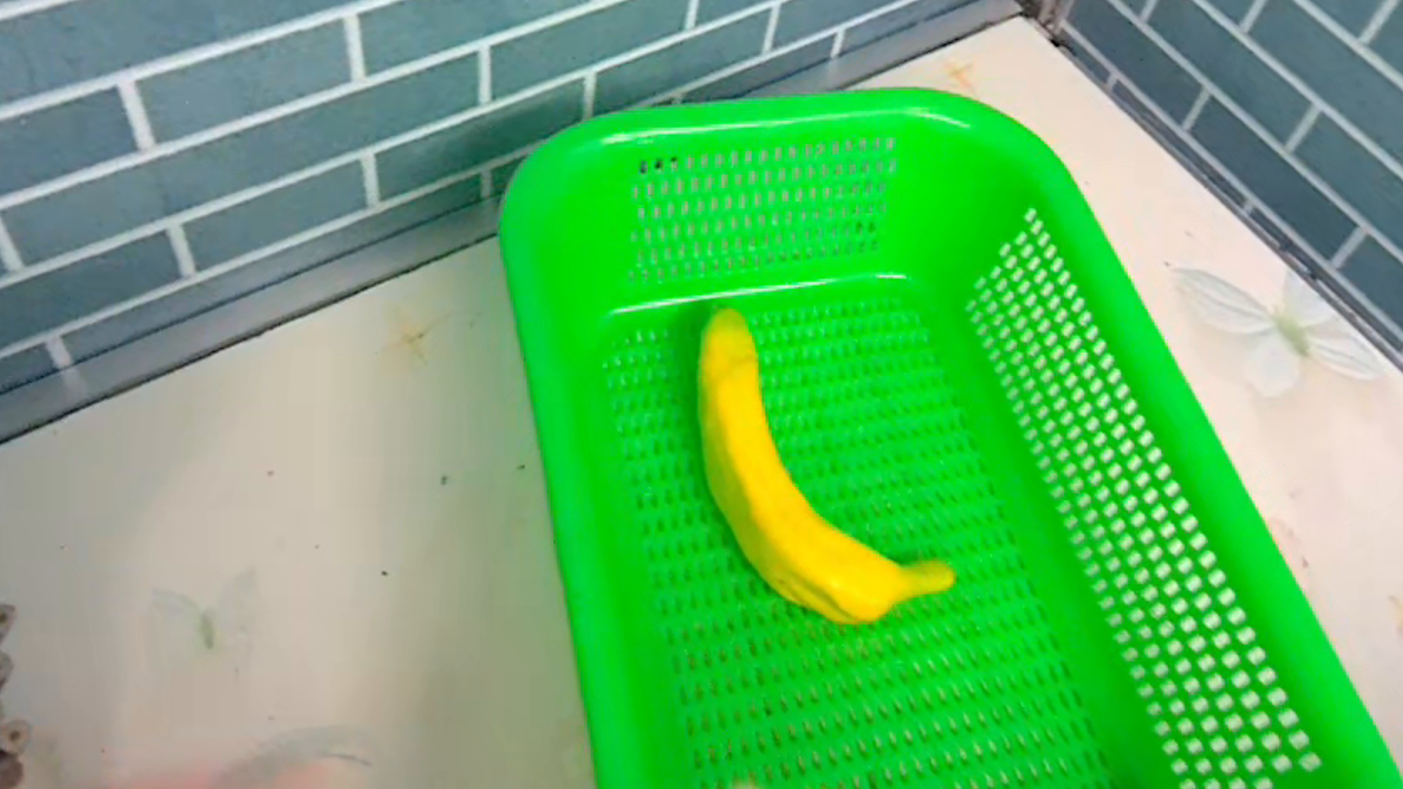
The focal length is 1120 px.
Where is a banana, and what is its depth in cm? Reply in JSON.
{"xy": [769, 474], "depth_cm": 48.3}
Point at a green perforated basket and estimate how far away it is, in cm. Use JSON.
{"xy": [1326, 739], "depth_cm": 39.5}
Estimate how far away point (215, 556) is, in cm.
47.1
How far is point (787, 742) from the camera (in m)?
0.453
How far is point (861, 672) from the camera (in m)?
0.474
